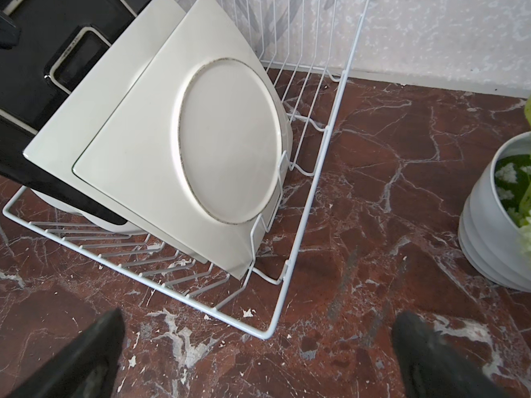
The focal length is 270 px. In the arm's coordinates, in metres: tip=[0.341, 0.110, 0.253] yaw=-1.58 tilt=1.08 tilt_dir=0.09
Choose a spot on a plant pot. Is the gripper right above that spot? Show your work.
Plant pot: at (493, 224)
Spot straight below the gripper: (291, 352)
Offset right in the image ≈ 0.187 m
Offset up in the image ≈ 0.083 m
Image right, in the arm's axes = (cos(yaw), sin(yaw)) = (cos(-1.58), sin(-1.58)) = (-0.009, -1.000)
Image up, in the arm's axes = (-sin(yaw), cos(yaw)) = (1.000, -0.009)
Move = offset right × image right + offset up × image up = 0.187 × (-0.009, -1.000) + 0.083 × (1.000, -0.009) = (0.081, -0.188) m
New position = tip + move = (0.341, 0.110) + (0.081, -0.188) = (0.422, -0.078) m
Length of the move = √(0.081² + (-0.188)²) = 0.205 m
Lined up (within 0.02 m)? 0.205 ≥ 0.02, so no
